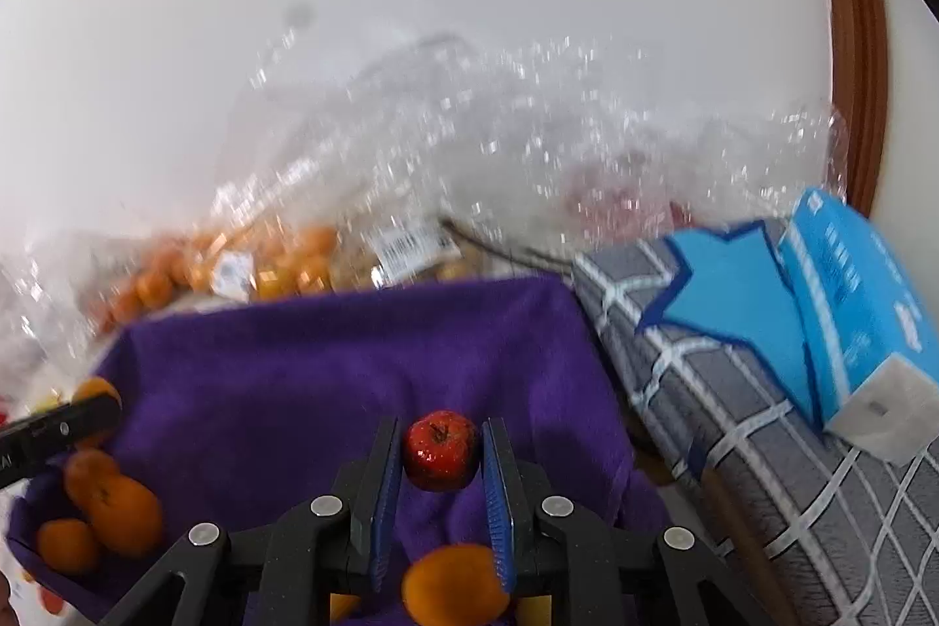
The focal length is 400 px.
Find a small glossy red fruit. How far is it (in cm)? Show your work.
Pixel: (439, 450)
Edge pixels: (440, 410), (440, 492)
Span in the image = 492 - 410 = 82 px
True span: about 2.5 cm
Distance from the camera = focal length * true span / span in the image = 400 * 2.5 / 82 = 12.2 cm
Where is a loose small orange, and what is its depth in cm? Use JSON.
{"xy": [454, 586], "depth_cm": 10.7}
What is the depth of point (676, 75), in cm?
27.0
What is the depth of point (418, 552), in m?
0.143
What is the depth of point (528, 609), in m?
0.105
